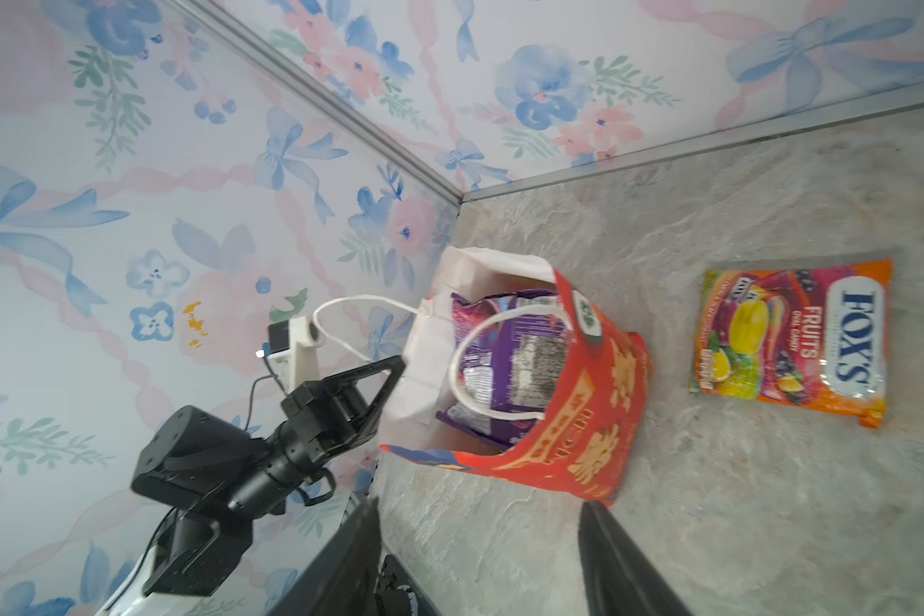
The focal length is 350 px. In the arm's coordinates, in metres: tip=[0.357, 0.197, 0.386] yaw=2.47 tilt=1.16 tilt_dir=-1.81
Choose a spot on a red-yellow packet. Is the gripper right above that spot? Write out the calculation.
Red-yellow packet: pixel (790, 342)
Where the gripper would land: (475, 519)
Error right in the picture ≈ 0.083 m
Error up in the picture ≈ 0.139 m
Picture right, in the arm's axes = (cos(yaw), sin(yaw)) = (cos(2.47), sin(2.47)) = (-0.783, 0.622)
Picture up, in the arm's axes = (-sin(yaw), cos(yaw)) = (-0.622, -0.783)
Move = error right · picture right + error up · picture up = 0.083 · (-0.783, 0.622) + 0.139 · (-0.622, -0.783) = (-0.151, -0.057) m
New position = tip + move = (0.357, 0.197) + (-0.151, -0.057) = (0.206, 0.140) m
Length of the move = √((-0.151)² + (-0.057)²) = 0.161 m
Lined up (within 0.02 m)? 0.161 ≥ 0.02, so no
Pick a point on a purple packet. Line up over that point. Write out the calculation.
Purple packet: pixel (515, 360)
Where the gripper would land: (475, 519)
Error right in the picture ≈ -0.104 m (measured in the arm's xy plane; from this camera angle, the point appears right of the landing spot)
Error up in the picture ≈ 0.124 m
Picture right, in the arm's axes = (cos(yaw), sin(yaw)) = (cos(2.47), sin(2.47)) = (-0.783, 0.622)
Picture up, in the arm's axes = (-sin(yaw), cos(yaw)) = (-0.622, -0.783)
Move = error right · picture right + error up · picture up = -0.104 · (-0.783, 0.622) + 0.124 · (-0.622, -0.783) = (0.004, -0.162) m
New position = tip + move = (0.357, 0.197) + (0.004, -0.162) = (0.361, 0.035) m
Length of the move = √(0.004² + (-0.162)²) = 0.162 m
Lined up to begin with (within 0.02 m)? 0.162 ≥ 0.02, so no
